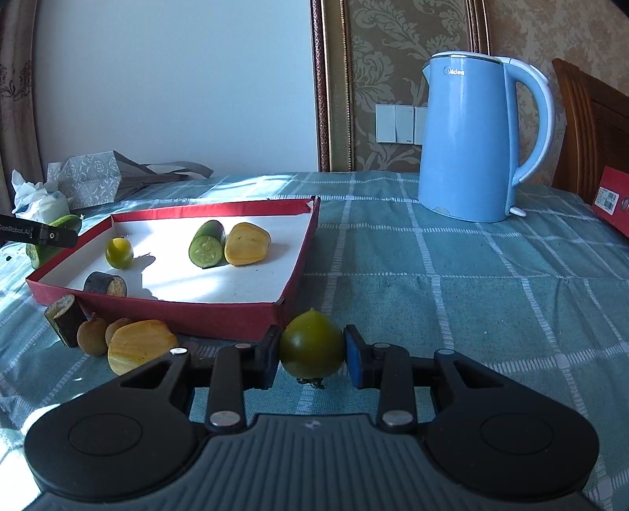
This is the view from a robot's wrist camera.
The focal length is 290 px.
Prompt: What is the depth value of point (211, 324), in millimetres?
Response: Point (211, 324) sits about 182 mm away.

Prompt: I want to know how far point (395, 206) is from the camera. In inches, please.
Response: 16 in.

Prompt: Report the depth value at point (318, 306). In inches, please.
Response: Looks like 9 in.

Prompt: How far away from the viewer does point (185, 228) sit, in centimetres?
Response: 35 cm from the camera.

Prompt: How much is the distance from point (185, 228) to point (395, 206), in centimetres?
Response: The distance is about 29 cm.

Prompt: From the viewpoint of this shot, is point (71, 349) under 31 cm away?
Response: yep

